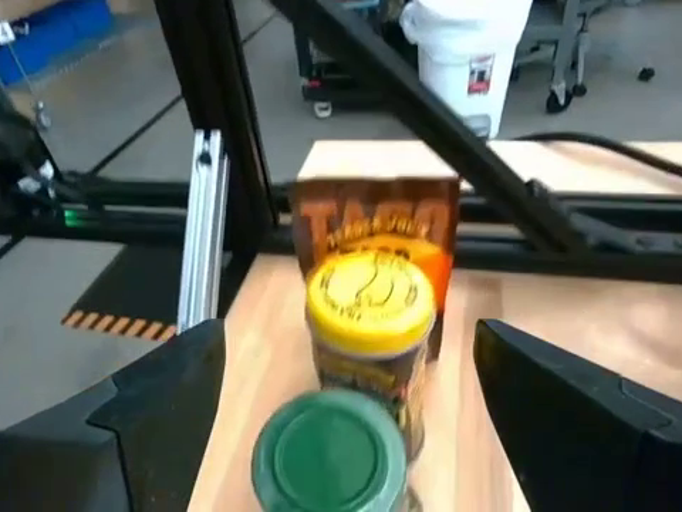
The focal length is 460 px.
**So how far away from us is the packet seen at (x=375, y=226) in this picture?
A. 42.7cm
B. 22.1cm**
B

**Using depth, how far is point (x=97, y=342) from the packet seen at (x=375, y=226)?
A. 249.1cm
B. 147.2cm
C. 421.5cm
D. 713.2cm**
B

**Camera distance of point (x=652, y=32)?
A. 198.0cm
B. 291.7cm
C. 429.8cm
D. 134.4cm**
B

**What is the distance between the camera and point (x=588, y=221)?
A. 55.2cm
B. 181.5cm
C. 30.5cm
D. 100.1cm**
C

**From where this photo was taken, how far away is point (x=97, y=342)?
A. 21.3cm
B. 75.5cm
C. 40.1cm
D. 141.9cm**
D

